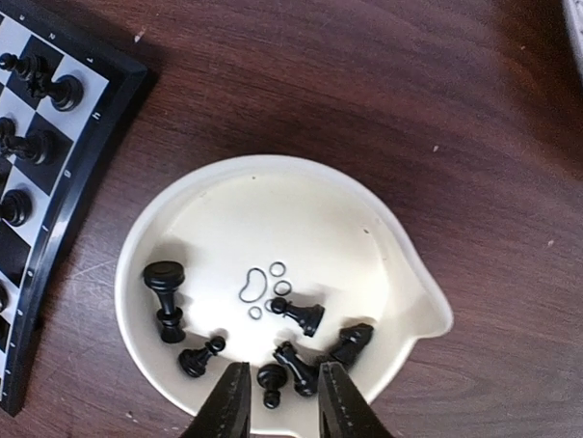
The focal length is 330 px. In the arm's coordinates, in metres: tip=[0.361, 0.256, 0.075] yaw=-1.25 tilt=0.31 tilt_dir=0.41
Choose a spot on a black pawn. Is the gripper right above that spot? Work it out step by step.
Black pawn: pixel (309, 316)
Where the gripper would land: (287, 313)
Gap right in the image ≈ 0.010 m
Gap up in the image ≈ 0.000 m
Image right, in the arm's axes = (cos(yaw), sin(yaw)) = (cos(-1.25), sin(-1.25)) = (0.315, -0.949)
Image up, in the arm's axes = (-sin(yaw), cos(yaw)) = (0.949, 0.315)
Move = gap right * image right + gap up * image up = 0.010 * (0.315, -0.949) + 0.000 * (0.949, 0.315) = (0.003, -0.009) m
Goal = tip + move = (0.361, 0.256) + (0.003, -0.009) = (0.364, 0.247) m
Distance to move = sqrt(0.003^2 + (-0.009)^2) = 0.009 m
Lined up (within 0.02 m)? 0.009 < 0.02, so yes
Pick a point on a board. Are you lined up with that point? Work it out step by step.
Board: pixel (14, 257)
Where the gripper would land: (287, 313)
Gap right in the image ≈ -0.151 m
Gap up in the image ≈ 0.023 m
Image right, in the arm's axes = (cos(yaw), sin(yaw)) = (cos(-1.25), sin(-1.25)) = (0.315, -0.949)
Image up, in the arm's axes = (-sin(yaw), cos(yaw)) = (0.949, 0.315)
Move = gap right * image right + gap up * image up = -0.151 * (0.315, -0.949) + 0.023 * (0.949, 0.315) = (-0.026, 0.151) m
Goal = tip + move = (0.361, 0.256) + (-0.026, 0.151) = (0.335, 0.407) m
Distance to move = sqrt((-0.026)^2 + 0.151^2) = 0.153 m
Lined up (within 0.02 m)? 0.153 >= 0.02, so no
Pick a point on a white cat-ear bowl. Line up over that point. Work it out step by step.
White cat-ear bowl: pixel (243, 213)
Where the gripper would land: (287, 313)
Gap right in the image ≈ -0.019 m
Gap up in the image ≈ 0.045 m
Image right, in the arm's axes = (cos(yaw), sin(yaw)) = (cos(-1.25), sin(-1.25)) = (0.315, -0.949)
Image up, in the arm's axes = (-sin(yaw), cos(yaw)) = (0.949, 0.315)
Move = gap right * image right + gap up * image up = -0.019 * (0.315, -0.949) + 0.045 * (0.949, 0.315) = (0.037, 0.032) m
Goal = tip + move = (0.361, 0.256) + (0.037, 0.032) = (0.398, 0.288) m
Distance to move = sqrt(0.037^2 + 0.032^2) = 0.049 m
Lined up already (within 0.02 m)? 0.049 >= 0.02, so no
